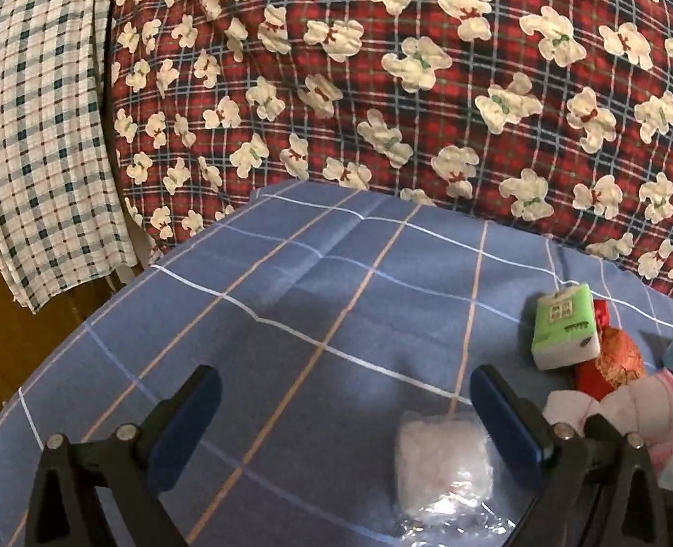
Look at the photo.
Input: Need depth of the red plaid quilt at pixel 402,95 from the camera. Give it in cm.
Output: Approximately 29.4 centimeters.
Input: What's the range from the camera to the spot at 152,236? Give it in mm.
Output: I'd estimate 614 millimeters.
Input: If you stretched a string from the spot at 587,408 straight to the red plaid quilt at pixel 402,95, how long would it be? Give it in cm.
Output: About 34.1 centimeters apart.
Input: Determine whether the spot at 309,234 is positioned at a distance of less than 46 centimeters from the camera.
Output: yes
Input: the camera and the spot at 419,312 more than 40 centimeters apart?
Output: no
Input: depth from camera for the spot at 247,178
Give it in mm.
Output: Close to 492 millimeters.
